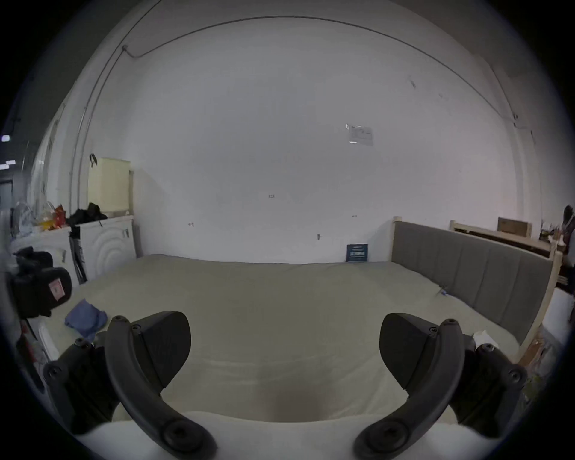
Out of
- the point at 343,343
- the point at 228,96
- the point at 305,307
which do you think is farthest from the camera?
the point at 228,96

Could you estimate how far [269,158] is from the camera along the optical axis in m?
1.13

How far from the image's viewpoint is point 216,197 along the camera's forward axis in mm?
1167

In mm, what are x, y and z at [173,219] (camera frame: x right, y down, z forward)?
(-934, -93, 1188)

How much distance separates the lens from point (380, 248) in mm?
1223

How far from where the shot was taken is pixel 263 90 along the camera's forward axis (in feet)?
3.43

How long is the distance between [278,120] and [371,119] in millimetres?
755

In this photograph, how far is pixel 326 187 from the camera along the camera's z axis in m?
1.16

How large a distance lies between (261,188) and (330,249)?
2.194 ft

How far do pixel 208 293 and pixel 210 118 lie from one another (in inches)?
49.72

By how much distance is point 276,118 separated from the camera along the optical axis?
1087 millimetres

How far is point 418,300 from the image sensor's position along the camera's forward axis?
54.8cm

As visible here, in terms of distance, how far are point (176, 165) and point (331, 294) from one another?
143.3cm

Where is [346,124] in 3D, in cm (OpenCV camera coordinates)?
(45.1, -81.6, 109.3)

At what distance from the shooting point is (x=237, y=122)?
1.09 meters

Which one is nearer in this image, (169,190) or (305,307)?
(305,307)

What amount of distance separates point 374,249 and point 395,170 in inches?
26.13

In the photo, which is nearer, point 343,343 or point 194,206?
point 343,343

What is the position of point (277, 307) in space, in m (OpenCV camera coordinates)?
(-0.042, 0.306, 0.633)

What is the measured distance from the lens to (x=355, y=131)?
110.1 cm

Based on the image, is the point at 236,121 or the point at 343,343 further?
the point at 236,121

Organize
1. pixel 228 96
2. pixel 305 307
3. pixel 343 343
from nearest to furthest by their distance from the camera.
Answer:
1. pixel 343 343
2. pixel 305 307
3. pixel 228 96

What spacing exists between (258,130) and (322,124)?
478 mm
